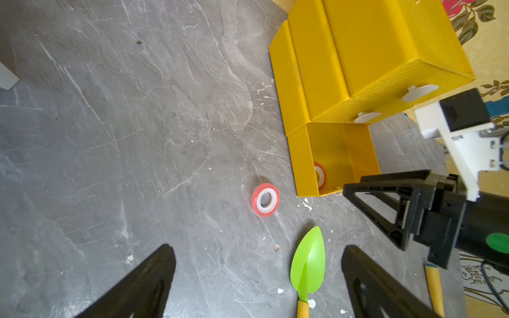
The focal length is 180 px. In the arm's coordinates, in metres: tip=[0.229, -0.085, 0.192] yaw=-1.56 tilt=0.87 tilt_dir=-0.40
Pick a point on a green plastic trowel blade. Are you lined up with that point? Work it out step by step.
Green plastic trowel blade: pixel (308, 263)
Where the gripper would land, going straight down: (199, 229)
Error right in the image ~ 0.192 m
Error up in the image ~ -0.059 m
Image right, in the arm's axes = (cos(yaw), sin(yaw)) = (cos(-1.56), sin(-1.56)) = (0.011, -1.000)
Image up, in the arm's axes = (-sin(yaw), cos(yaw)) = (1.000, 0.011)
Move = error right * image right + error up * image up = 0.192 * (0.011, -1.000) + (-0.059) * (1.000, 0.011) = (-0.057, -0.193) m
New position = tip + move = (0.229, -0.085) + (-0.057, -0.193) = (0.172, -0.278) m
Distance to move = sqrt((-0.057)**2 + (-0.193)**2) = 0.201 m
Lined up (within 0.02 m)? 0.201 >= 0.02, so no
